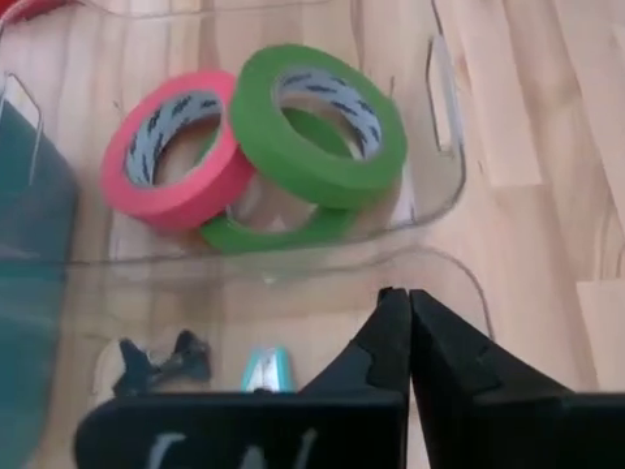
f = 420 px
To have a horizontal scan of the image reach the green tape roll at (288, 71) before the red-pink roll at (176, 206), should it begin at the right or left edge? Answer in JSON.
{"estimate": "right"}
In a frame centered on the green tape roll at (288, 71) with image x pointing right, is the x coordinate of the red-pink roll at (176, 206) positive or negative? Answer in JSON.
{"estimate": "negative"}
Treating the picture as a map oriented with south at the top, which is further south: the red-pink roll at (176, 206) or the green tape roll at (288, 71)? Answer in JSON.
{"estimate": "the green tape roll"}
